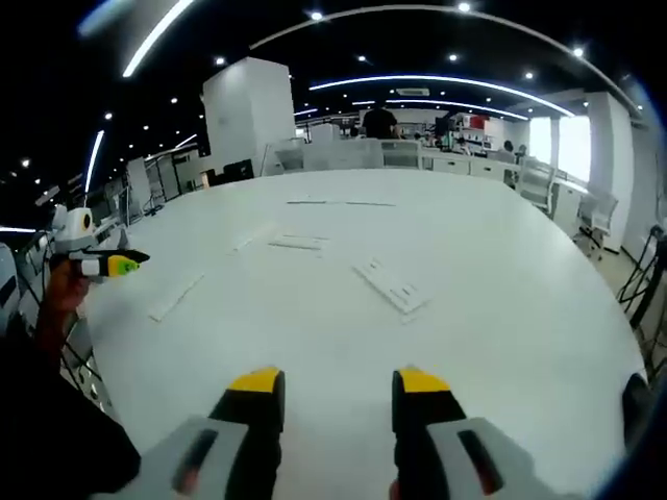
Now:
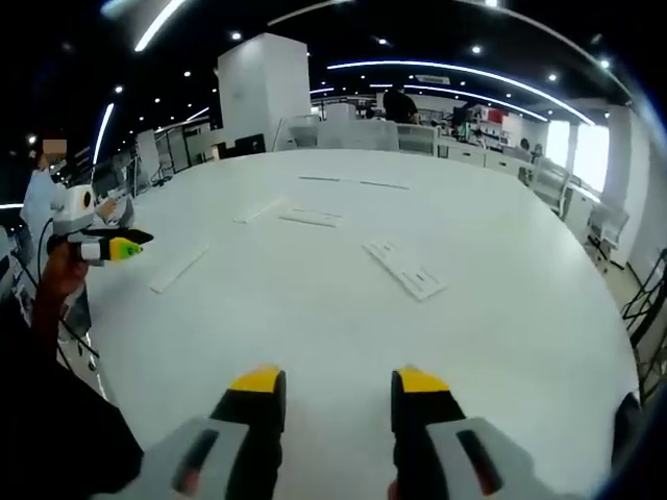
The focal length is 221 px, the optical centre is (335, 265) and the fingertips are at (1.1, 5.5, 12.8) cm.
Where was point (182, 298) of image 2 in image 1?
[180, 325]
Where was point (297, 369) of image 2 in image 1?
[295, 384]
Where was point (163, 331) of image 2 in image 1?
[163, 356]
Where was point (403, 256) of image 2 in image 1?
[388, 272]
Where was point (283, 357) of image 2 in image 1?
[282, 366]
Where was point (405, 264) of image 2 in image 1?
[391, 279]
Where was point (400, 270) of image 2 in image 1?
[387, 287]
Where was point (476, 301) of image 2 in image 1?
[463, 309]
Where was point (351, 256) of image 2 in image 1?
[339, 277]
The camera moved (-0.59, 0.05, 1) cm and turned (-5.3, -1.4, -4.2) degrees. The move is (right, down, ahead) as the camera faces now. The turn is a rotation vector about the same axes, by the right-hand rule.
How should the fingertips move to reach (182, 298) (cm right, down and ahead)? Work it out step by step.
Match in image 1: (180, 325)
Lens distortion: too large to triangulate
Estimated depth: about 20.3 cm
Right of the camera: about -17.1 cm
Down from the camera: about 3.7 cm
Offset = (right, down, depth) - fingertips = (-17.1, 3.7, 20.3) - (1.1, 5.5, 12.8) = (-18.2, -1.8, 7.5) cm
Would closing now pinch that exact spot? no
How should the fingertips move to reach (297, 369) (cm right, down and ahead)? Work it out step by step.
Match in image 1: (295, 384)
Lens distortion: too large to triangulate
Estimated depth: about 14.2 cm
Right of the camera: about -2.7 cm
Down from the camera: about 7.3 cm
Offset = (right, down, depth) - fingertips = (-2.7, 7.3, 14.2) - (1.1, 5.5, 12.8) = (-3.8, 1.8, 1.4) cm
Would closing now pinch that exact spot? maybe
